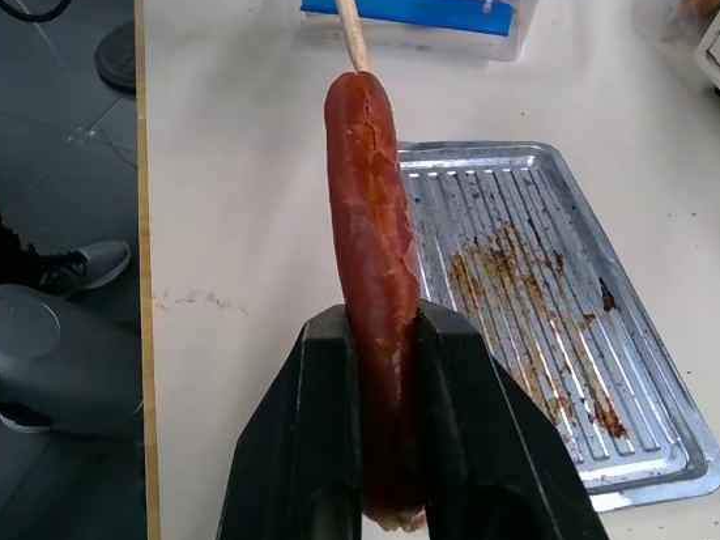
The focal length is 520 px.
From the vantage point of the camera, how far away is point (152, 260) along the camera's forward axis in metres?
0.275

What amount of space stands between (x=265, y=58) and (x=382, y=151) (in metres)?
0.316

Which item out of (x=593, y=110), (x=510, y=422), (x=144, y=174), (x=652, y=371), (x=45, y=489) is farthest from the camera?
(x=45, y=489)

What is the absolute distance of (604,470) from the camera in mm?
225

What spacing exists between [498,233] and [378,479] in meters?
0.235

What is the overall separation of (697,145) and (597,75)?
0.088 meters

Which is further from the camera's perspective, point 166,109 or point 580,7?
point 580,7

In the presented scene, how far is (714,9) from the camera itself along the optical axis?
15.56 inches

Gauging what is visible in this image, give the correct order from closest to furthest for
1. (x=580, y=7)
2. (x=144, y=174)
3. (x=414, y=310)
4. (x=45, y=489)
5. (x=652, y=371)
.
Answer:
(x=414, y=310) < (x=652, y=371) < (x=144, y=174) < (x=580, y=7) < (x=45, y=489)

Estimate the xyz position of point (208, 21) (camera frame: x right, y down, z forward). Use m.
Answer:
(-0.119, -0.194, 0.401)

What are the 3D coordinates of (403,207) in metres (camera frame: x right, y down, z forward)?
(0.008, -0.012, 0.099)

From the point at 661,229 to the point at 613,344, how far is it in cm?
9.0

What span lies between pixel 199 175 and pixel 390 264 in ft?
0.829

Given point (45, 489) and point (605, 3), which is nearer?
point (605, 3)

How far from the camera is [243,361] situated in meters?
0.248

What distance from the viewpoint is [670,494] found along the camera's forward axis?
0.710 feet

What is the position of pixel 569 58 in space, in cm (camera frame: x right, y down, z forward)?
(15.9, -16.2, 39.3)

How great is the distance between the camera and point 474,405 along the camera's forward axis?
64 millimetres

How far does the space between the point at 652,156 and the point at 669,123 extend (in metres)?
0.040

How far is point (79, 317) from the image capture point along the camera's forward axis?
1.378 feet

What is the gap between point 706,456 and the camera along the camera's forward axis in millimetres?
226

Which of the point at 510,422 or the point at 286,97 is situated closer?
the point at 510,422

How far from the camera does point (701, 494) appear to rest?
0.217 meters
